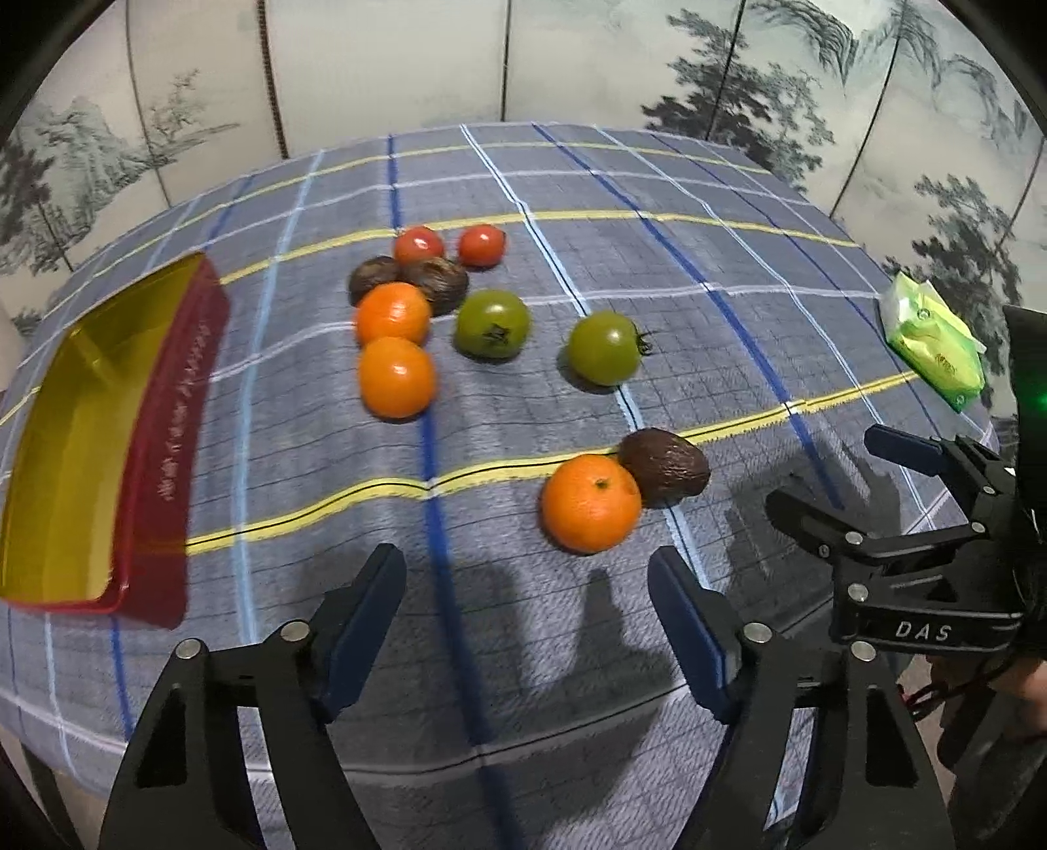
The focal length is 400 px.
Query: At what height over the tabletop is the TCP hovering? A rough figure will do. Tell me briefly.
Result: The tips are 1 inch up.
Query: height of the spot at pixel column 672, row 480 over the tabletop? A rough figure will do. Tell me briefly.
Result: It's 1 inch up.
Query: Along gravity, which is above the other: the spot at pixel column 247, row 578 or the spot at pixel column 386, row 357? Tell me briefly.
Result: It's the spot at pixel column 386, row 357.
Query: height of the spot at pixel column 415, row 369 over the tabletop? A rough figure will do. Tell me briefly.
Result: It's 1 inch up.
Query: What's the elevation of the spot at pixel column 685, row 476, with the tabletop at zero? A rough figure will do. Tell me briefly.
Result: It's 1 inch up.
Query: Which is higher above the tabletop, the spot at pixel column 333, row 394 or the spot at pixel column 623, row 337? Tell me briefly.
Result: It's the spot at pixel column 623, row 337.
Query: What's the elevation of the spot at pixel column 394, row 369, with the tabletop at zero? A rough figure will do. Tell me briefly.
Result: It's 1 inch up.
